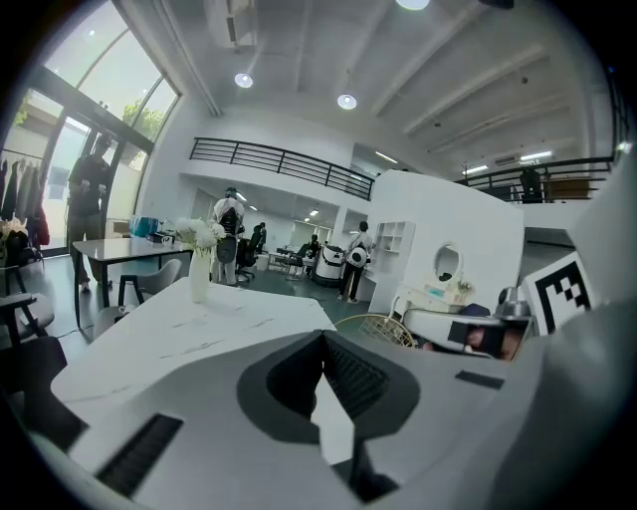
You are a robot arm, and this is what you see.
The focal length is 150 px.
Q: The balcony rail at [279, 164] is how far from point [255, 326] (meters)? A rough figure will do. Digits only.
A: 4.7
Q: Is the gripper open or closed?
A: The gripper's black fingers look open, with a gap between them.
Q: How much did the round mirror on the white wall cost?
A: Can't tell from a photo.
Q: Is point [206, 283] or point [402, 141] the nearer one?
A: point [206, 283]
Q: Which one's further back, the balcony rail at [279, 164] or point [255, 326]?
A: balcony rail at [279, 164]
Q: Which of these is closer to the viewer: point [363, 207] or point [417, 273]?
A: point [417, 273]
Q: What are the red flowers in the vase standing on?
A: The flowers are white, not red; their vase is on the white table.
